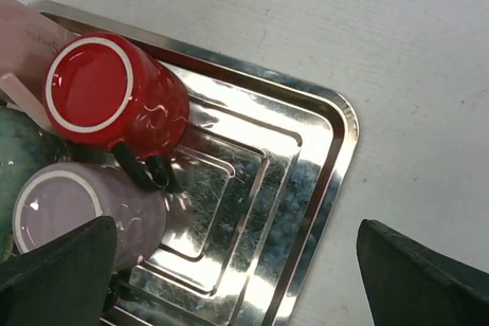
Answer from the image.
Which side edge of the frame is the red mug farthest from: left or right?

right

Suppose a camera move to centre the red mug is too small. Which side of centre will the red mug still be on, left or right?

left

